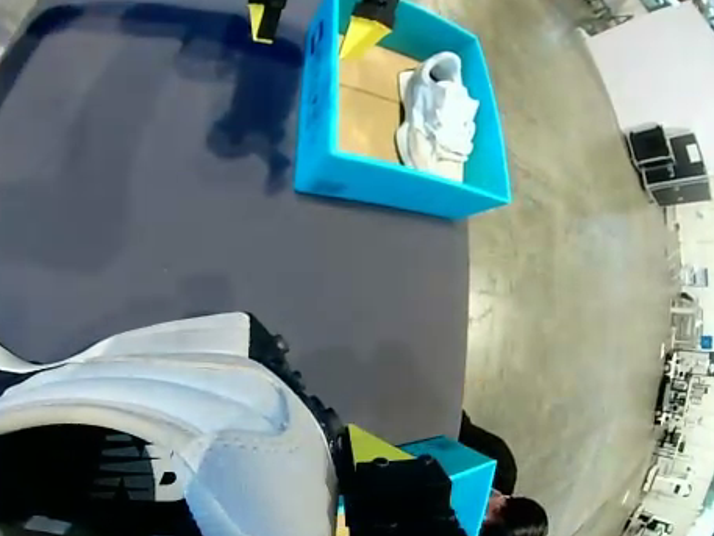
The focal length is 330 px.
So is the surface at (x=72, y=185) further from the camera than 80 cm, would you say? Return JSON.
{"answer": false}
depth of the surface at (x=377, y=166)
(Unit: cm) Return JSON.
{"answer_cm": 37.3}
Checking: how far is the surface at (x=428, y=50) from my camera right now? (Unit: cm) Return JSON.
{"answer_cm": 57.4}
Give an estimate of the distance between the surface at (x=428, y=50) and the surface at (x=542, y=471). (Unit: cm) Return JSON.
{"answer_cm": 280.4}
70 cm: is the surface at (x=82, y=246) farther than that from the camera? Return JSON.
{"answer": false}
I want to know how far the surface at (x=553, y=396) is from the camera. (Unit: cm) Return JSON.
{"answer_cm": 198.9}
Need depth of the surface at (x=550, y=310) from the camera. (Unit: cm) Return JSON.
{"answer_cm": 198.5}
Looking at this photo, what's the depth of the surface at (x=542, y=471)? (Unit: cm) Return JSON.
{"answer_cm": 195.4}
